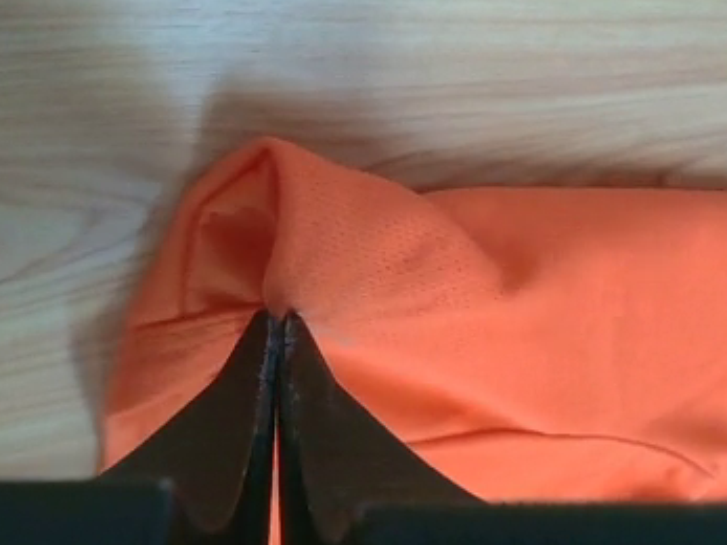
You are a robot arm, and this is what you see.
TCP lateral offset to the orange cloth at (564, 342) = right 72 millimeters
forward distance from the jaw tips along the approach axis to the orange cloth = 29 millimeters
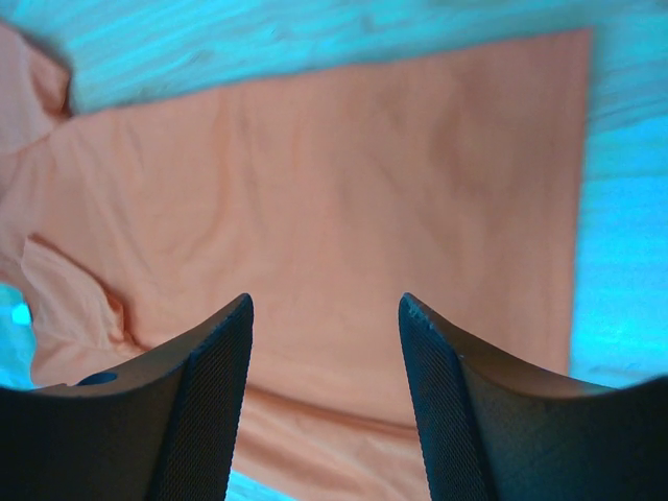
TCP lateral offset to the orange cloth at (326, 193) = left 1 millimeter
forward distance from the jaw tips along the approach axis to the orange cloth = 103 millimeters
